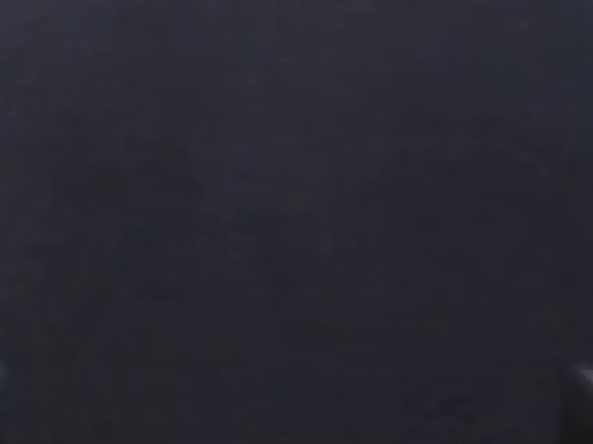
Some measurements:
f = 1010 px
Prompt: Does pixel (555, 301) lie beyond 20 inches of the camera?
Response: no

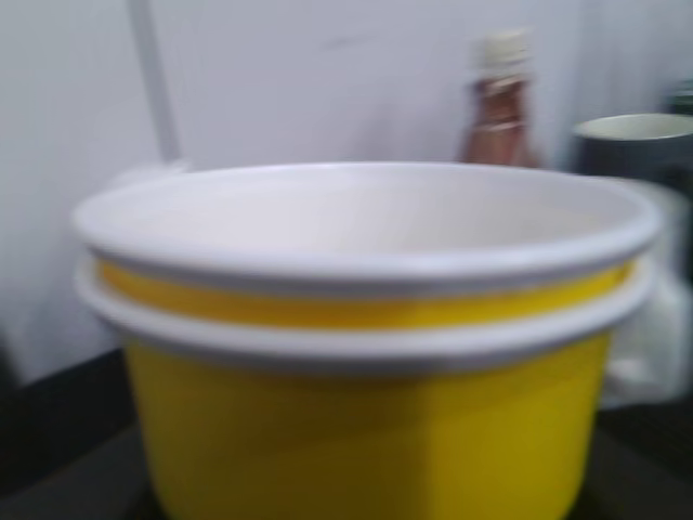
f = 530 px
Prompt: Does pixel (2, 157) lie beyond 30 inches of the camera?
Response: no

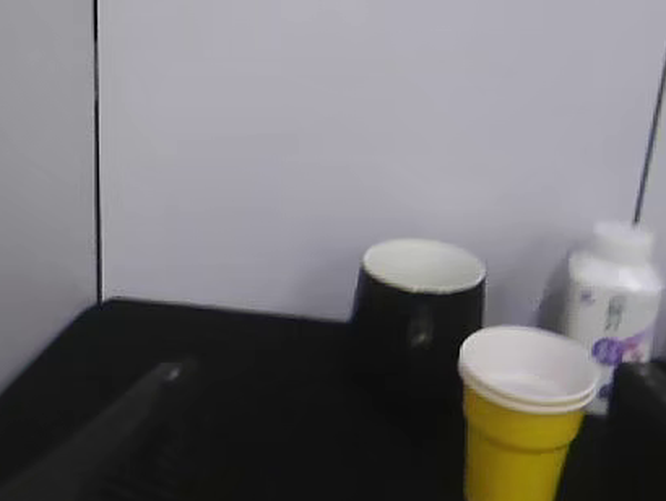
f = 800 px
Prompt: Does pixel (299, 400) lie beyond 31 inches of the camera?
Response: no

